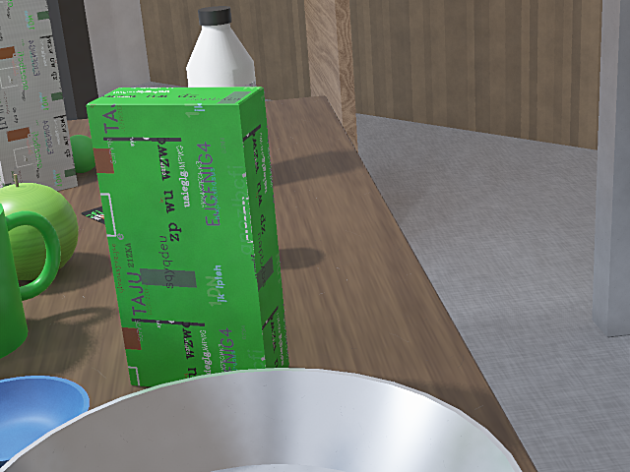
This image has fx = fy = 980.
The box at (190, 229) — depth?

Looks like 0.55 m.

please estimate depth for the mug at (8, 278)

Depth: 0.65 m.

Depth reading at the point at (225, 423)?

Around 0.51 m.

How far from the mug at (8, 278) is the point at (127, 390)?

Just about 0.12 m.

What's the z-distance of the point at (183, 86) from the camera?

The point at (183, 86) sits about 4.27 m away.

Could you estimate how far the point at (225, 185) is from the camera?

The depth is 0.53 m.

In this picture, how far from the camera is the point at (43, 178)?

It's about 0.96 m away.

